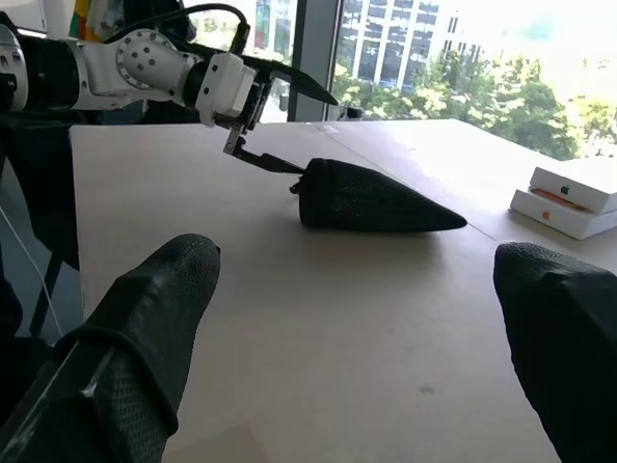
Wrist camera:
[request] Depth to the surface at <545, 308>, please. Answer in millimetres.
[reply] Its depth is about 73 mm.
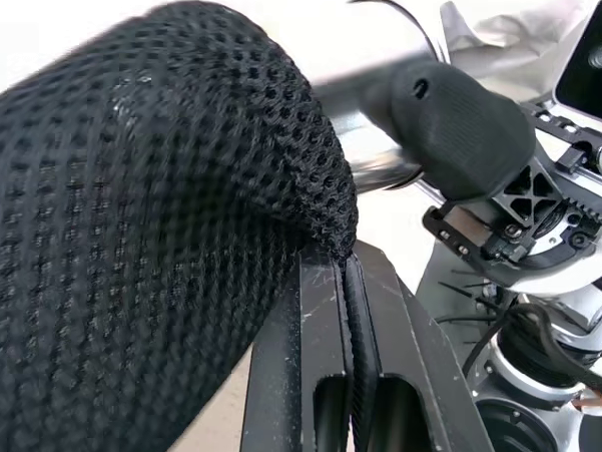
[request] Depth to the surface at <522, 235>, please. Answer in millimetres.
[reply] Its depth is about 135 mm.
